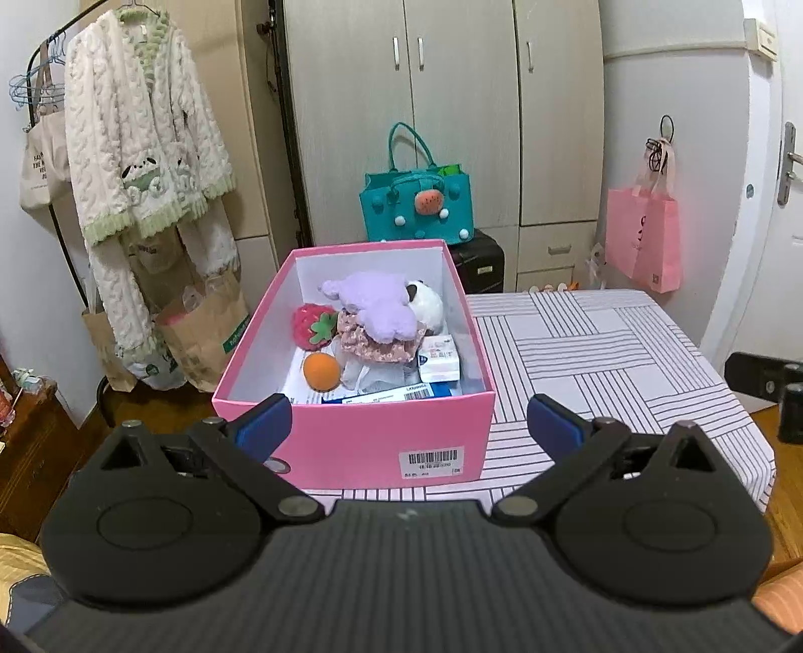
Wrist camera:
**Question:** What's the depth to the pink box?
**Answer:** 0.258 m

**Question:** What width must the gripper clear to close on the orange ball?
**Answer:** 0.040 m

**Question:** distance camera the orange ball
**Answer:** 0.394 m

